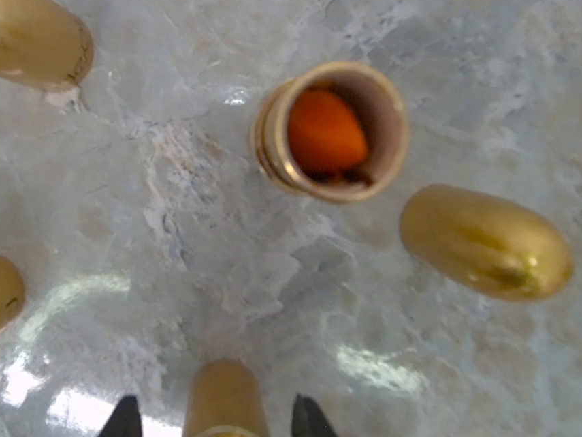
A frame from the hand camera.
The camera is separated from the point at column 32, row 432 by one hundred nineteen millimetres.
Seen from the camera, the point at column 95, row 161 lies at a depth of one hundred ten millimetres.
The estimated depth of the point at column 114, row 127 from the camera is one hundred ten millimetres.
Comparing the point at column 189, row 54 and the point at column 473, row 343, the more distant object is the point at column 473, row 343.
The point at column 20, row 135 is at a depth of one hundred seven millimetres.
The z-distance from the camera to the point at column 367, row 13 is one hundred fourteen millimetres.
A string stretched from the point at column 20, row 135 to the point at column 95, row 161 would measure twenty millimetres.
